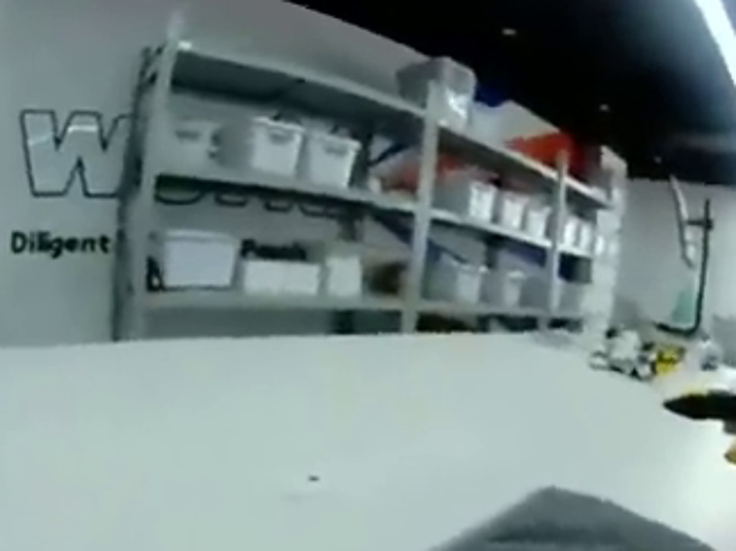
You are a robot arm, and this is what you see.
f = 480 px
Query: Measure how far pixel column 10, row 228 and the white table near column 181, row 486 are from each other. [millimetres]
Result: Estimated: 2271 millimetres.
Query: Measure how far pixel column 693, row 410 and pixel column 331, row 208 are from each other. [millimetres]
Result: Estimated: 2864 millimetres.
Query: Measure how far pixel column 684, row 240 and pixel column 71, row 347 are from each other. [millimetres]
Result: Estimated: 2249 millimetres.
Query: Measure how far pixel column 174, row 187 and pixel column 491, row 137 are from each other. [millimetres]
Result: Estimated: 2033 millimetres.
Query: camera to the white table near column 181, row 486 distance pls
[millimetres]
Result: About 345 millimetres from the camera.
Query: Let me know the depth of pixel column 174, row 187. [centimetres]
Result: Maybe 244.6 centimetres.
